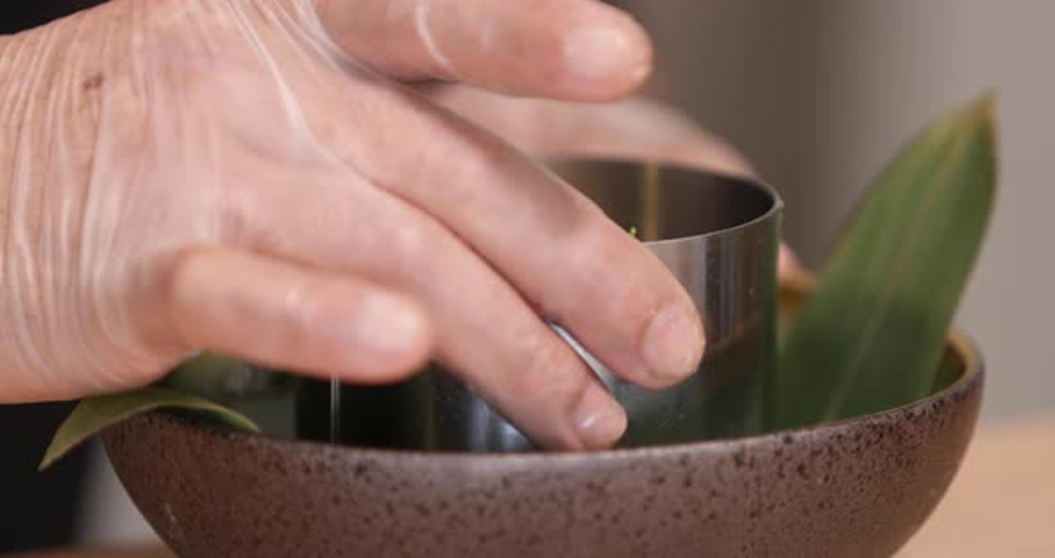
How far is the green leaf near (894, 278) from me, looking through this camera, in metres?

0.401 m

